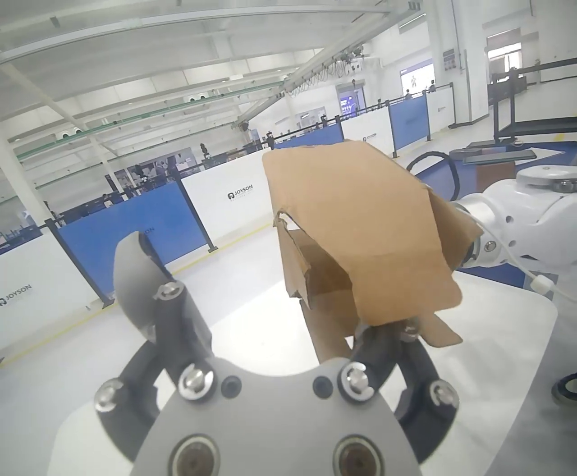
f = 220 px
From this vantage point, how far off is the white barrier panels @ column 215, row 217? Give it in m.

3.23

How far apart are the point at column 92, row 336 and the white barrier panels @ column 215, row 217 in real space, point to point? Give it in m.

2.01

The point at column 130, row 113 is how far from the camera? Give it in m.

4.27

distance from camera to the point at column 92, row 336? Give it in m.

2.19

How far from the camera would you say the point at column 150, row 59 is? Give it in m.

3.72

